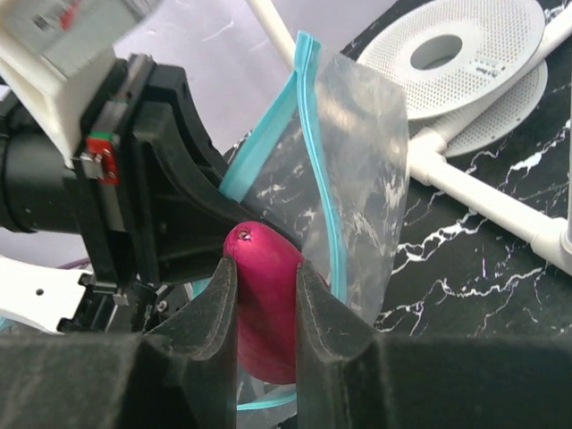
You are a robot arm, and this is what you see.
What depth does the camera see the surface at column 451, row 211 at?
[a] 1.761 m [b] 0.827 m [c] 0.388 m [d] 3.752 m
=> c
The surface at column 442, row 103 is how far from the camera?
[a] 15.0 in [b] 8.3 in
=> a
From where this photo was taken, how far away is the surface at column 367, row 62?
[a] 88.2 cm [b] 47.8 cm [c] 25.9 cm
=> b
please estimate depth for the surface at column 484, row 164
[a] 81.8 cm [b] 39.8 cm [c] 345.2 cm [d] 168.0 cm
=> b
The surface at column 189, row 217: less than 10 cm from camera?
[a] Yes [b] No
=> b
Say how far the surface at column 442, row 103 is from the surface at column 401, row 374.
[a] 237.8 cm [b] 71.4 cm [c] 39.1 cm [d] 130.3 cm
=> c
